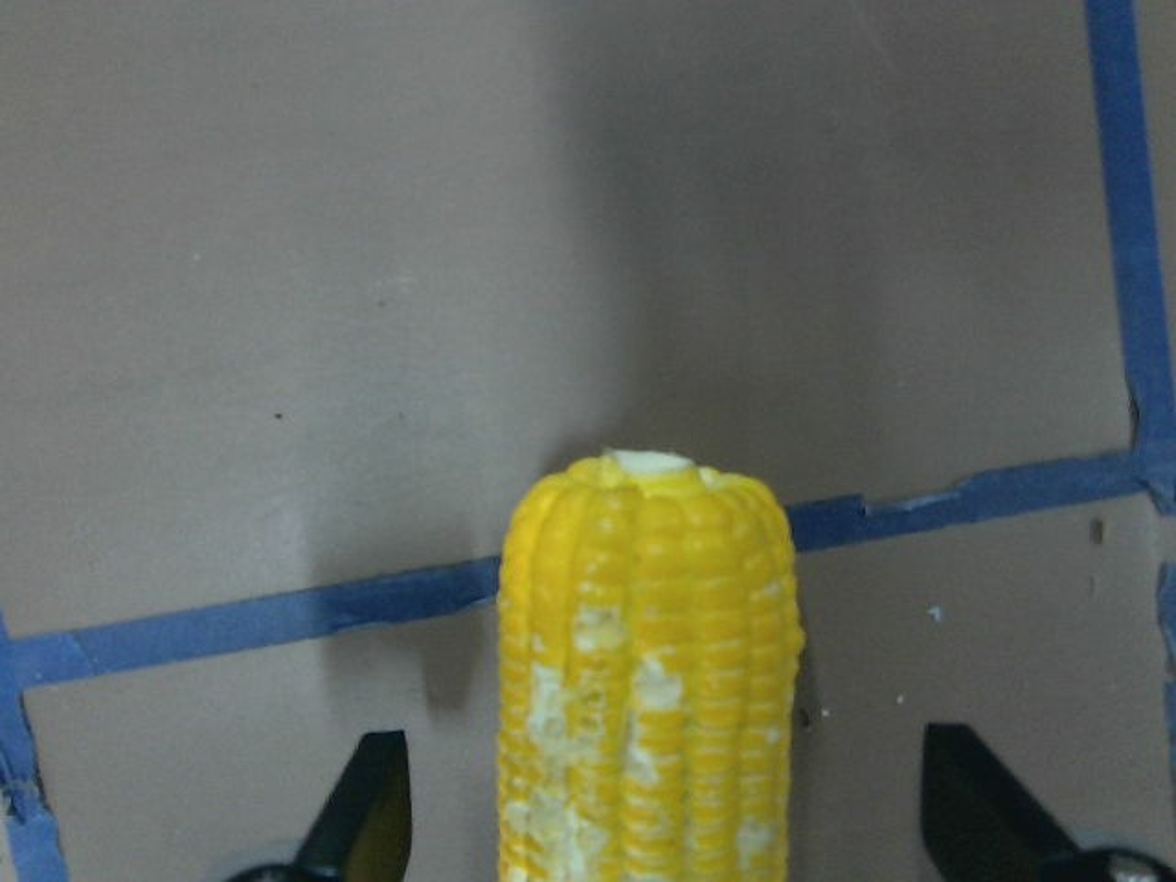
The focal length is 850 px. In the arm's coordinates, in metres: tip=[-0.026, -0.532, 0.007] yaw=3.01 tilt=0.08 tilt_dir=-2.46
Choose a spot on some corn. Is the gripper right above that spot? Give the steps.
Corn: pixel (651, 638)
Spot straight below the gripper: (659, 749)
Gap right in the picture ≈ -0.005 m
Gap up in the picture ≈ 0.033 m
Picture right, in the arm's axes = (cos(yaw), sin(yaw)) = (cos(3.01), sin(3.01)) = (-0.991, 0.131)
Picture up, in the arm's axes = (-sin(yaw), cos(yaw)) = (-0.131, -0.991)
Move = gap right × picture right + gap up × picture up = -0.005 × (-0.991, 0.131) + 0.033 × (-0.131, -0.991) = (0.001, -0.033) m
Goal = tip + move = (-0.026, -0.532) + (0.001, -0.033) = (-0.025, -0.565) m
Length of the move = √(0.001² + (-0.033)²) = 0.033 m
Lined up (within 0.02 m)? 0.033 ≥ 0.02, so no
